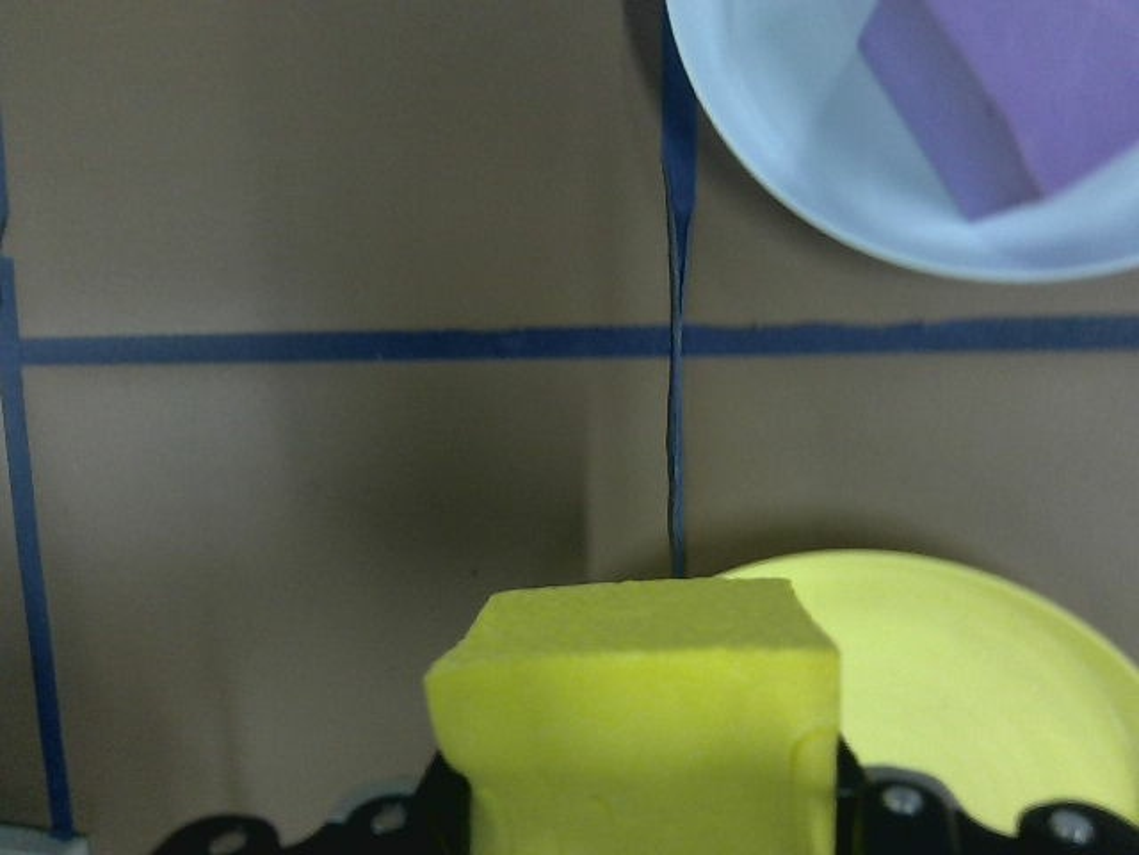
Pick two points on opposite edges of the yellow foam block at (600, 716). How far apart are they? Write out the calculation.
True size: about 6.3 cm
Endpoints: (431, 716), (837, 716)
Apparent size = 837 - 431 = 406 px
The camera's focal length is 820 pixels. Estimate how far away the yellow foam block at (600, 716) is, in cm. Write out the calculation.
Depth = focal length * true size / apparent size = 820 * 6.3 / 406 = 12.7 cm
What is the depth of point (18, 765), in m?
0.325
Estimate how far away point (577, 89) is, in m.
0.246
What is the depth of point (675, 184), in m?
0.245
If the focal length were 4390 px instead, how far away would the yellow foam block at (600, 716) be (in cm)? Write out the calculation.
Depth = focal length * true size / apparent size = 4390 * 6.3 / 406 = 68.1 cm
